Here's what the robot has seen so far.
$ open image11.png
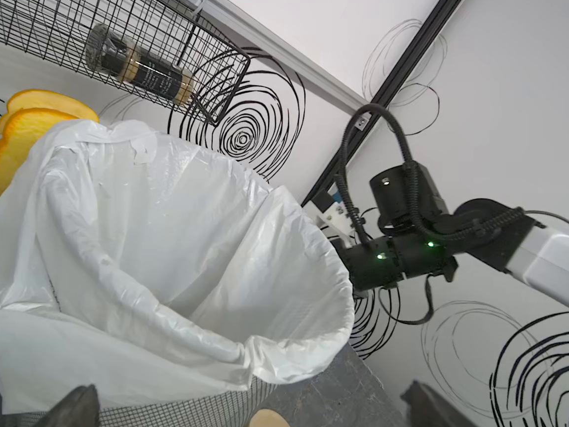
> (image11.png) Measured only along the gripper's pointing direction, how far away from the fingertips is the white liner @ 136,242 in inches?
9.6
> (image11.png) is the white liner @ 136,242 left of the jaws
yep
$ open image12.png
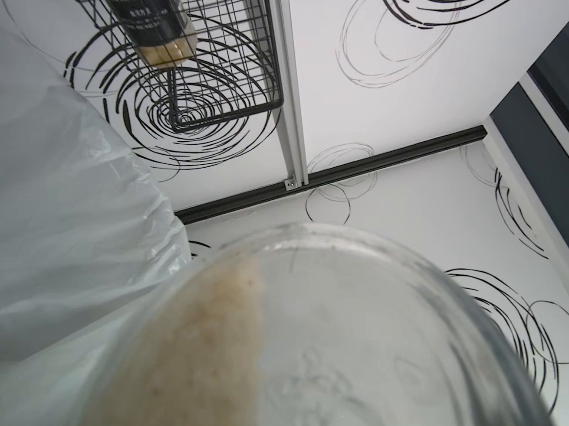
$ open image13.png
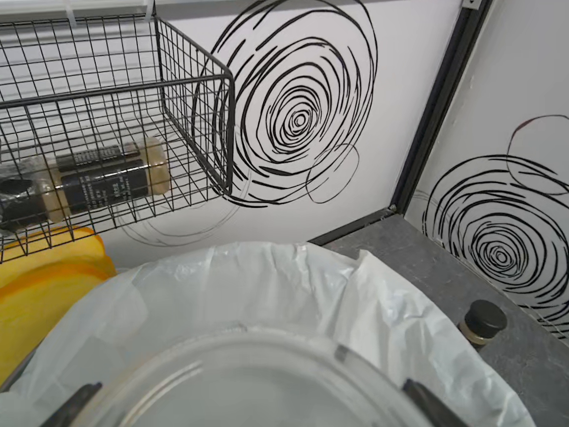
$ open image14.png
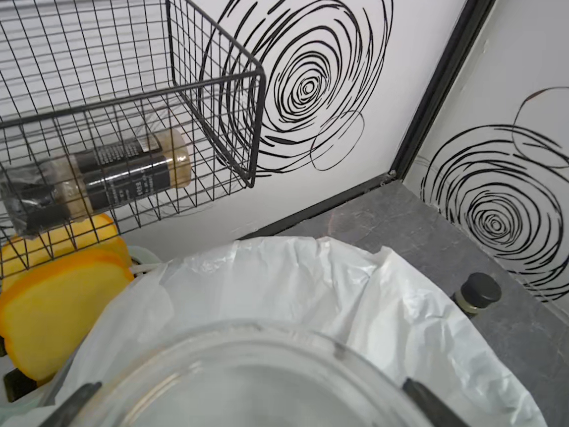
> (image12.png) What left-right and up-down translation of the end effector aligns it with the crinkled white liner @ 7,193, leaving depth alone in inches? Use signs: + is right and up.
-6.0, +0.8
